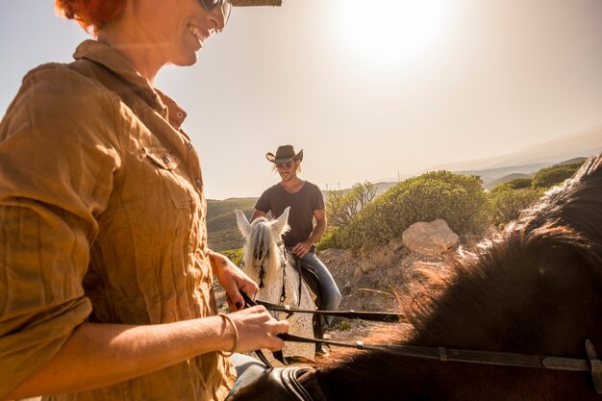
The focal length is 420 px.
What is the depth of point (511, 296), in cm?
125.7
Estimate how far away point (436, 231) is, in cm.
546.9
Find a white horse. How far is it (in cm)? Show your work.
Pixel: (277, 277)
Edge pixels: (240, 212), (308, 358)
Size in the image = sqrt((308 - 240)**2 + (358 - 212)**2) = 161 px
Physical size ~ 105.1 cm
Distance = focal length * physical size / size in the image = 420 * 105.1 / 161 = 274.2 cm
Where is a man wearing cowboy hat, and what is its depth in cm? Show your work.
Pixel: (299, 218)
Edge pixels: (278, 147), (332, 318)
Size in the image = sqrt((332 - 278)**2 + (318 - 147)**2) = 179 px
Physical size ~ 156.0 cm
Distance = focal length * physical size / size in the image = 420 * 156.0 / 179 = 366.0 cm
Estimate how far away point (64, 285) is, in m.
1.017
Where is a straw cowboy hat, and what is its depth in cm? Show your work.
Pixel: (285, 155)
Edge pixels: (265, 157), (302, 153)
Size in the image = sqrt((302 - 265)**2 + (157 - 153)**2) = 37 px
Physical size ~ 33.2 cm
Distance = focal length * physical size / size in the image = 420 * 33.2 / 37 = 376.9 cm
